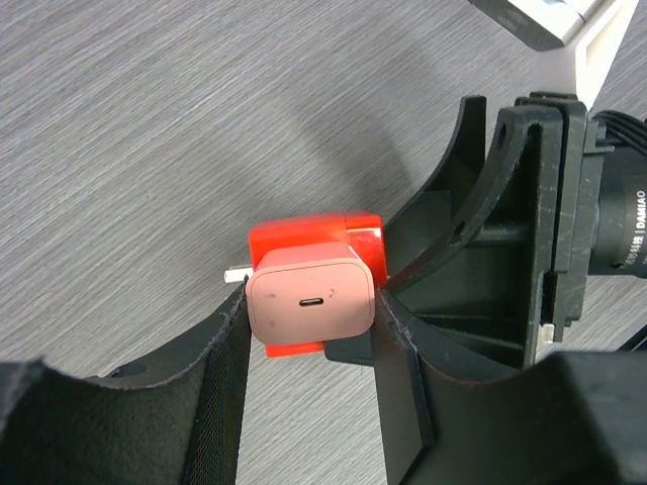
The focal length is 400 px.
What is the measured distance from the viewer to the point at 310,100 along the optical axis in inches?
10.99

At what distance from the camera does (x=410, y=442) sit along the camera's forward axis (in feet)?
0.278

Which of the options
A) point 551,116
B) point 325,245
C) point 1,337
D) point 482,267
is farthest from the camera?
point 1,337

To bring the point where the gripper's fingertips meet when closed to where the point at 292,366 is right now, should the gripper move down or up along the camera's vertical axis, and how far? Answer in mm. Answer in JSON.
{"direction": "down", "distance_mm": 66}

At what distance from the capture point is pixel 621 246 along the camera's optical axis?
14.8 centimetres

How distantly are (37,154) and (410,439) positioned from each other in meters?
0.285

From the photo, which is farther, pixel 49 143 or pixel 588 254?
pixel 49 143

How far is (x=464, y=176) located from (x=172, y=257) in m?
0.190

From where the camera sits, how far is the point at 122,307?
10.25 inches

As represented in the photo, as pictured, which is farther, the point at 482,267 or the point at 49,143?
the point at 49,143

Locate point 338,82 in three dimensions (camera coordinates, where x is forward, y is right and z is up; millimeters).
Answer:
(282, 10, 116)

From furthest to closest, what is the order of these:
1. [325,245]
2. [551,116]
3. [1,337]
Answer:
[1,337] > [325,245] > [551,116]

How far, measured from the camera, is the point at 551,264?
0.126 m

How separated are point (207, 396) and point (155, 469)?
0.019 m

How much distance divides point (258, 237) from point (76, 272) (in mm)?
160

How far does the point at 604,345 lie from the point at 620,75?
213mm

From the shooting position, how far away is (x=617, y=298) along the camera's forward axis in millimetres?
308

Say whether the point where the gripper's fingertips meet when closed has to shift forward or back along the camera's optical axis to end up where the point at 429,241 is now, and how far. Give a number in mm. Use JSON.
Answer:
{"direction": "forward", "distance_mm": 77}

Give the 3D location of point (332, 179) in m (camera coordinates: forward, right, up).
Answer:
(0.280, 0.005, 0.046)

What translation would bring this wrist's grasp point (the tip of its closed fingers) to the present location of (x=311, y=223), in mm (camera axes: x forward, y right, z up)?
(26, -2, 27)

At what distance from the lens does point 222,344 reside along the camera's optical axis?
0.092 m

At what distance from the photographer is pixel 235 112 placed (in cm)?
27.2

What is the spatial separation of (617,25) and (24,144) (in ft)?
1.044

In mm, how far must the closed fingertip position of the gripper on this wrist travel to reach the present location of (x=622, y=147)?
134

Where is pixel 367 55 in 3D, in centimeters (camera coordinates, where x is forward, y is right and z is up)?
(28.5, 3.1, 13.7)

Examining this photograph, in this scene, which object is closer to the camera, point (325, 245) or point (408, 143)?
point (325, 245)

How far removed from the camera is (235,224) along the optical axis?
0.889 ft
